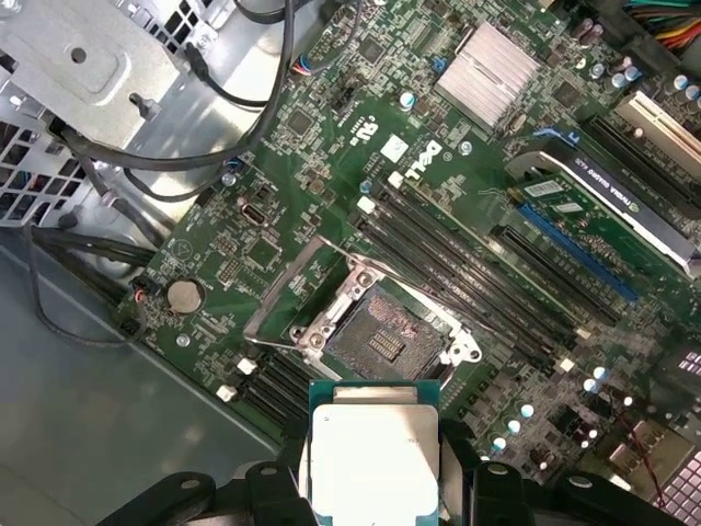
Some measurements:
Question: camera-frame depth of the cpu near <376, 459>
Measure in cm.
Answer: around 14.5 cm

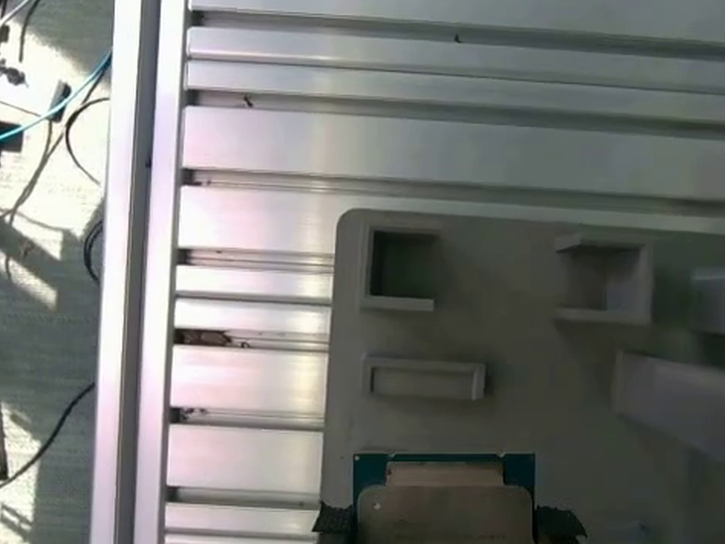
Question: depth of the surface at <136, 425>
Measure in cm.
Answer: around 30.9 cm

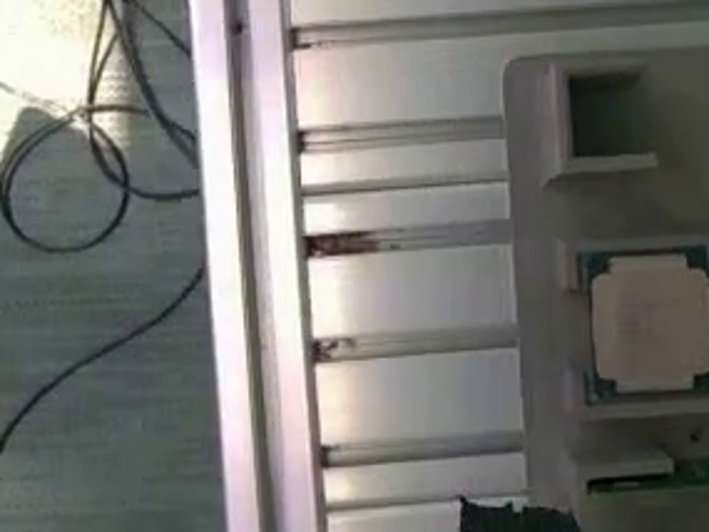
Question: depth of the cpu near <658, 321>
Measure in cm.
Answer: around 34.7 cm

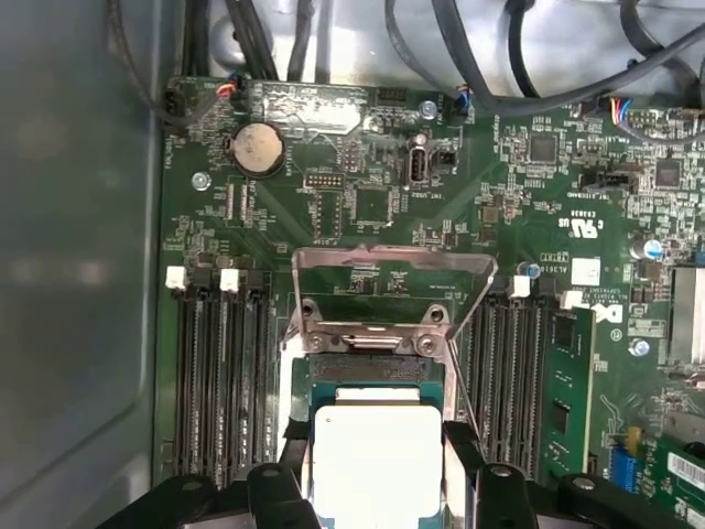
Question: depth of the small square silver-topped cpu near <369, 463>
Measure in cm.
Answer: around 14.6 cm

